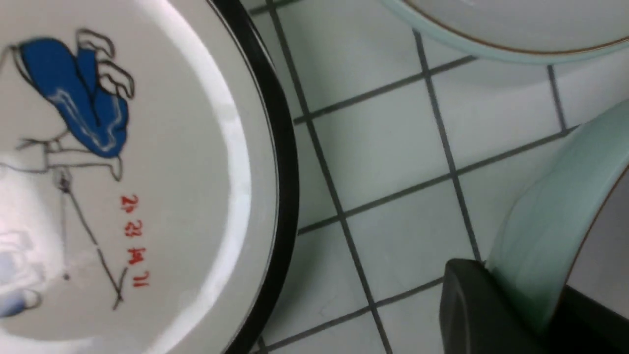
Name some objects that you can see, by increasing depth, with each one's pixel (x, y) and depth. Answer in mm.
- white plate: [149, 181], 153 mm
- white plate: [530, 31], 155 mm

